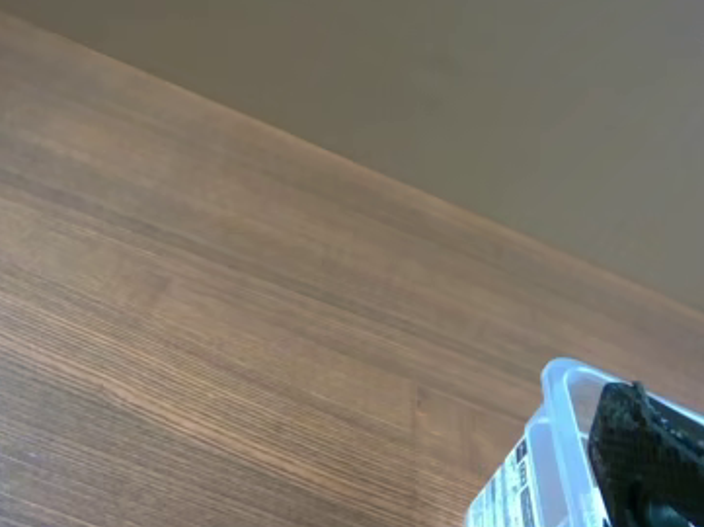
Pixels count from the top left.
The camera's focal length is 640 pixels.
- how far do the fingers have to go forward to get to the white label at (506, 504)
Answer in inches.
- 4.7 in
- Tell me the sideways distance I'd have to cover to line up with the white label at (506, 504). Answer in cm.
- right by 9.5 cm
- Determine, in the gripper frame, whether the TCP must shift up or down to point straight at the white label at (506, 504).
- down
